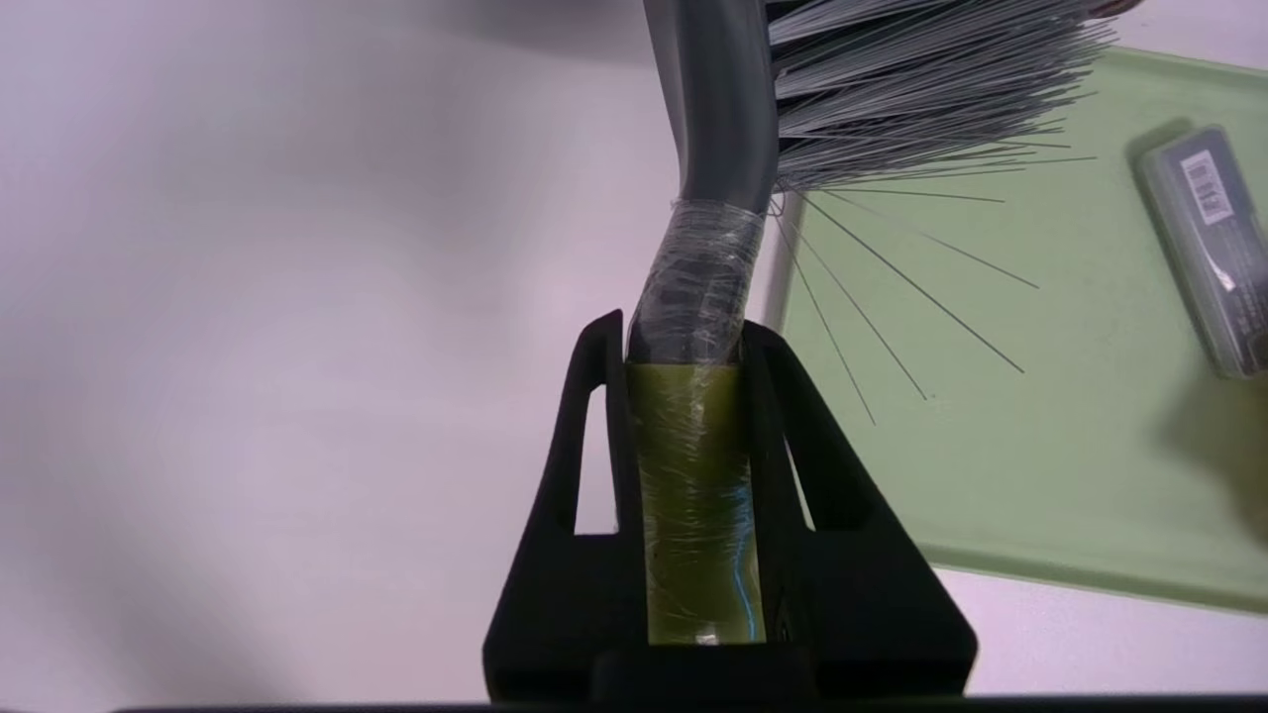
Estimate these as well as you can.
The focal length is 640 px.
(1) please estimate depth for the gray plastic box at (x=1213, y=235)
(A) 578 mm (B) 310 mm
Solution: (B) 310 mm
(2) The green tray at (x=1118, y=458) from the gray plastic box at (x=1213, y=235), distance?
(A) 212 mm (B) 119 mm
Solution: (B) 119 mm
